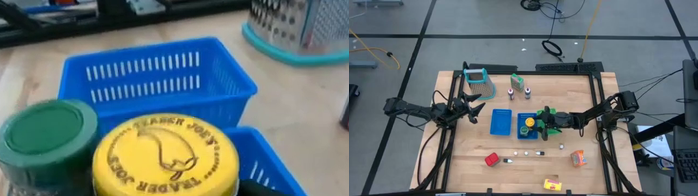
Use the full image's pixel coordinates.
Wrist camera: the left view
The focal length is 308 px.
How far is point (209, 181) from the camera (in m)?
0.092
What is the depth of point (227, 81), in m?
0.270
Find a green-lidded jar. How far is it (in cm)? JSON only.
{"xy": [45, 137], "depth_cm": 12.2}
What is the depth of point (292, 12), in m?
0.343
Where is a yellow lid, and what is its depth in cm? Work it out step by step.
Pixel: (166, 169)
Endpoints: (93, 172), (237, 172)
Apparent size = 237 - 93 = 144 px
Real size ~ 4.5 cm
Depth = focal length * real size / apparent size = 308 * 4.5 / 144 = 9.6 cm
